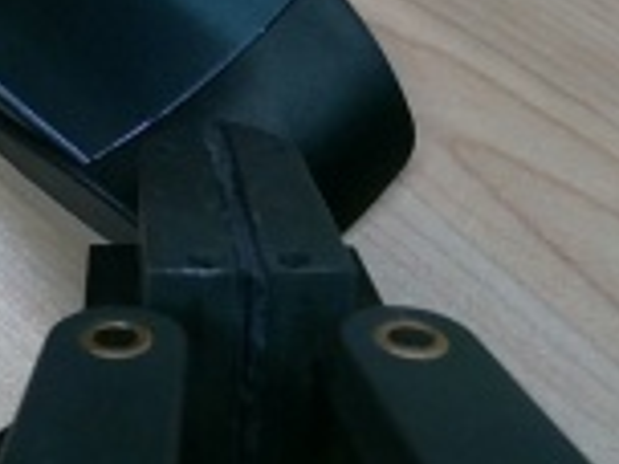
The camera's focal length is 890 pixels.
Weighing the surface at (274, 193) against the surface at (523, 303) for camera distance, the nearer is the surface at (274, 193).
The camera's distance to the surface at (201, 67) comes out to 118 mm.
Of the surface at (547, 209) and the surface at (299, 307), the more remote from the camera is the surface at (547, 209).
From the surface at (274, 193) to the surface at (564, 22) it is 79 mm.
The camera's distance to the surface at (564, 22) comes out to 146 mm.
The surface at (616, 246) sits 133 mm from the camera.
